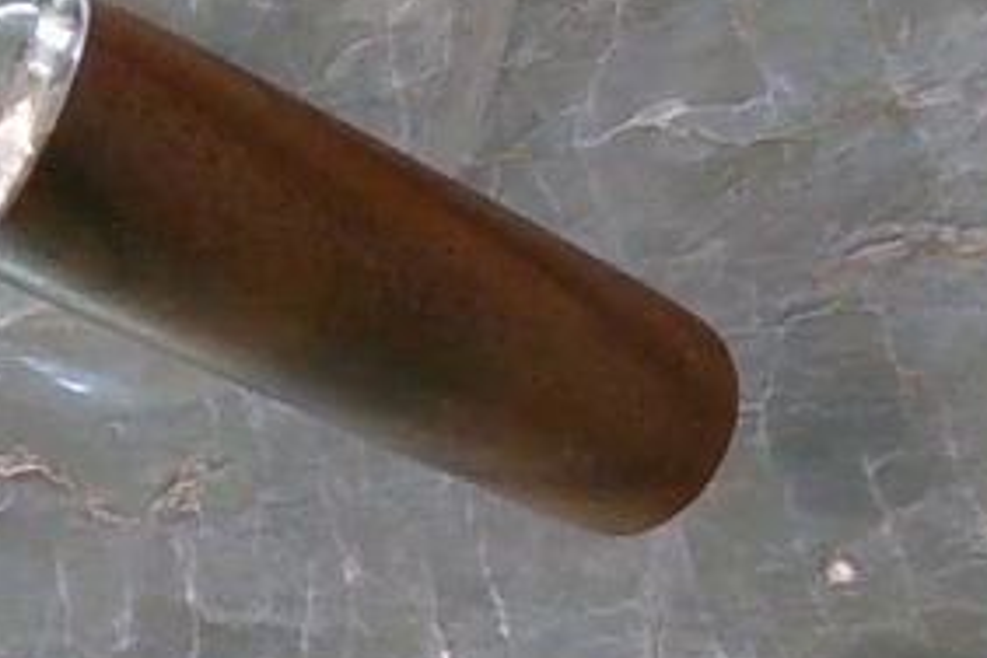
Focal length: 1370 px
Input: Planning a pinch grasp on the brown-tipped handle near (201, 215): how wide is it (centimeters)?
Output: Approx. 2.0 centimetres
